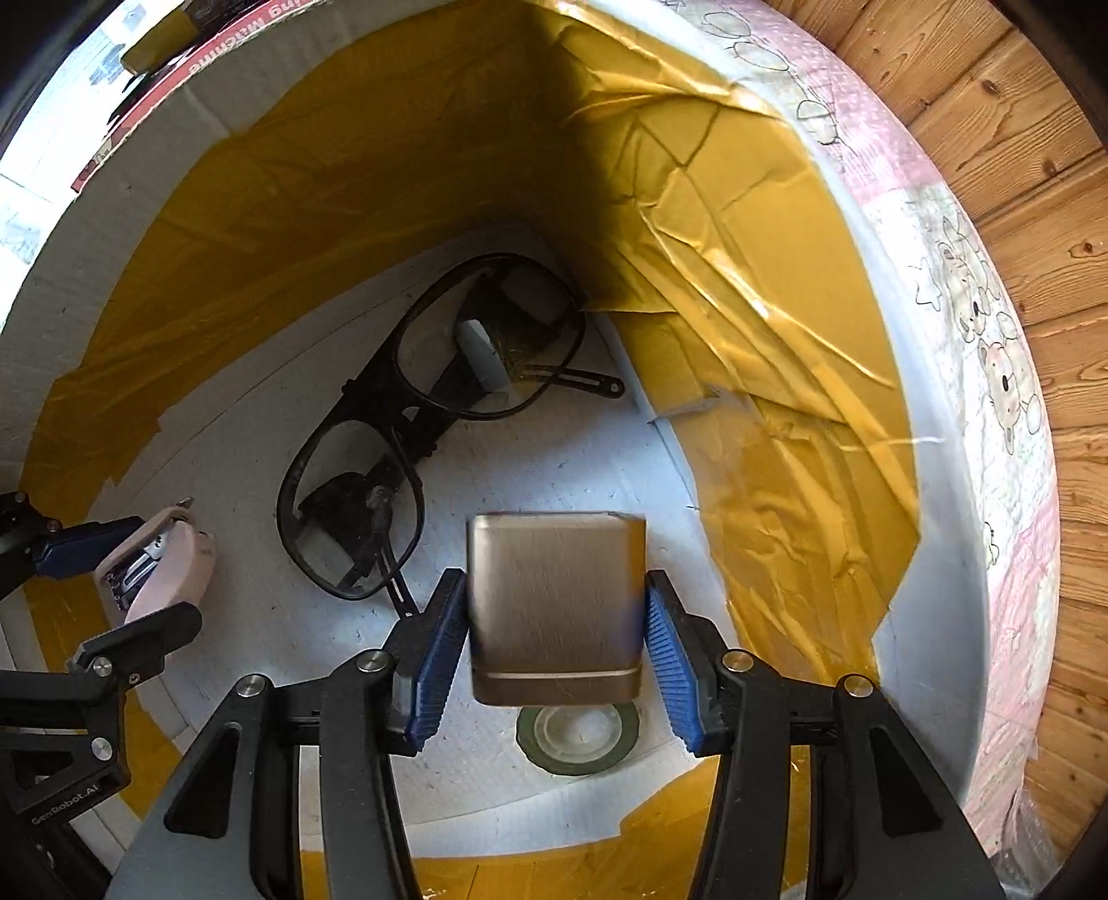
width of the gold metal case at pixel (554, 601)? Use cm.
4.6
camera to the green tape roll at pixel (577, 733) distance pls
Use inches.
5.7
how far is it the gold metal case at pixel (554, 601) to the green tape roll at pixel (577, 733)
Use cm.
8.1
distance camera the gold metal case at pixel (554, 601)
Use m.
0.105
